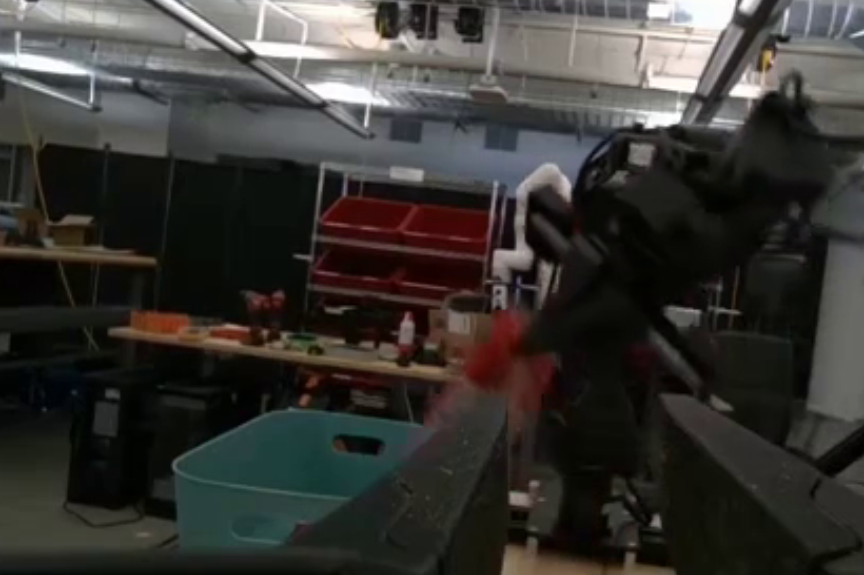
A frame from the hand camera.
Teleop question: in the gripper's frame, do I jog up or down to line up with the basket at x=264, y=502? Down.
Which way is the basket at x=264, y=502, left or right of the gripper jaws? Left.
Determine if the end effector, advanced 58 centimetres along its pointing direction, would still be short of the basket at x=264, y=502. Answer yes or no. No.
